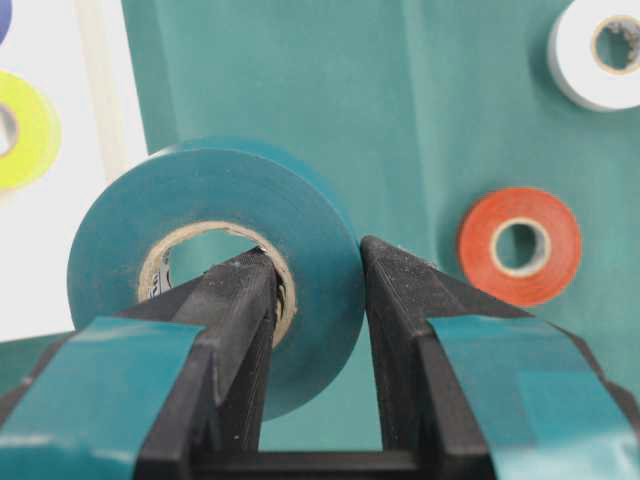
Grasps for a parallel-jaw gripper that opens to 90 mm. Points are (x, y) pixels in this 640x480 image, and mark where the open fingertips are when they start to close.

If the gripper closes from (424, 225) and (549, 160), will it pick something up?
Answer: No

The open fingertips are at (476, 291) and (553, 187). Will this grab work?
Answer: Yes

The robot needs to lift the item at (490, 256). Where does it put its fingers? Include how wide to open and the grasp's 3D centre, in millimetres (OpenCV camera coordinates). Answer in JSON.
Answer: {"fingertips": [[499, 307], [533, 173]], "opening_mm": 90, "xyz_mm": [130, 7, 415]}

